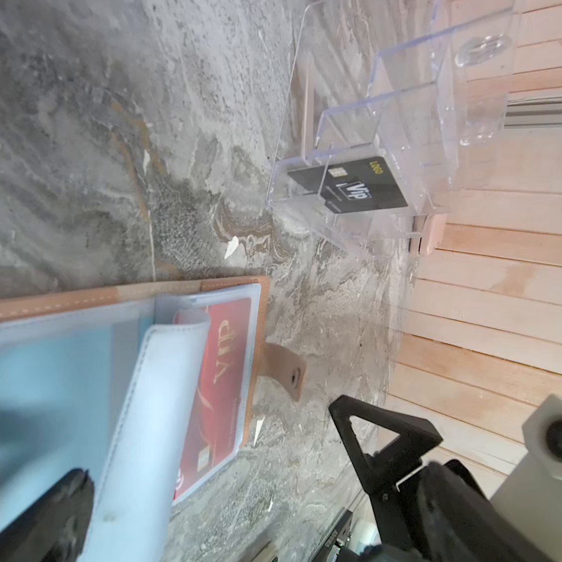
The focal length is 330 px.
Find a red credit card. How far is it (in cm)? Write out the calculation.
Position in the image: (215, 414)
Edges: (205, 475), (233, 300)
Apparent size = √((233 − 205)² + (475 − 300)²) = 177 px
Physical size ≈ 9.1 cm
Depth = focal length × physical size / apparent size = 330 × 9.1 / 177 = 17.0 cm
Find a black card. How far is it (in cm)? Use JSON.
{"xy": [360, 186], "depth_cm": 20.4}
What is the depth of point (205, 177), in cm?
14.5
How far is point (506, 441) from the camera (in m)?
0.642
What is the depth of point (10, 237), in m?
0.091
